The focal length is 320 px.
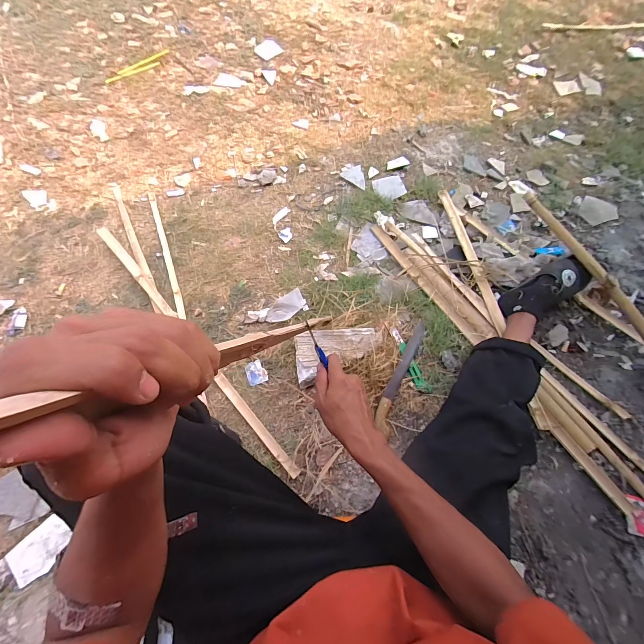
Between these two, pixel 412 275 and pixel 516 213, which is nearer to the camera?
pixel 412 275

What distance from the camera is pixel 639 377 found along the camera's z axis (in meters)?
0.804

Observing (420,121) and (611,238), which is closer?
(611,238)

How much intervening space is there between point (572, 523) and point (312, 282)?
843 mm

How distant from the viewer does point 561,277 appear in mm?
844

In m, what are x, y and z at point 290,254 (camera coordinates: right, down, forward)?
(-0.102, -0.217, 1.027)

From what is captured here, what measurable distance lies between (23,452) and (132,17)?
2.273m

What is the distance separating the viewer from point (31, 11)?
5.014ft

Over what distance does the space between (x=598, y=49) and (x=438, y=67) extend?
118.3 centimetres

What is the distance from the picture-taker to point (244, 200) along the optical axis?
1132 millimetres

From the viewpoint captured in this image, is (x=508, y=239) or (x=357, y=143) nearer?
(x=508, y=239)

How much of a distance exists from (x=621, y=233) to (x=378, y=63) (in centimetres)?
127.2

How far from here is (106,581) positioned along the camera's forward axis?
0.768 ft

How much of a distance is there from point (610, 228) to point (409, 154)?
734mm

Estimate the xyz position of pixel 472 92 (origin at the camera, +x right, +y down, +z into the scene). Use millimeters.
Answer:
(688, -1048, 1467)

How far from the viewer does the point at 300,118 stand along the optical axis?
4.386ft

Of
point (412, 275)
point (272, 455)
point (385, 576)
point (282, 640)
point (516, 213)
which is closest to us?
point (282, 640)

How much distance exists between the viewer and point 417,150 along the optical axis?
125.0 centimetres

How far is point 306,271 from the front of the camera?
988 millimetres

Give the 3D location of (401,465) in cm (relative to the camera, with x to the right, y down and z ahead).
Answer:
(9.9, 17.9, 40.2)

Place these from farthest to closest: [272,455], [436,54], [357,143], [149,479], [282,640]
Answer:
[436,54] > [357,143] > [272,455] > [282,640] > [149,479]

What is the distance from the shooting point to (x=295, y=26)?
1608 mm

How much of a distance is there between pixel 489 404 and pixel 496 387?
9.7 centimetres
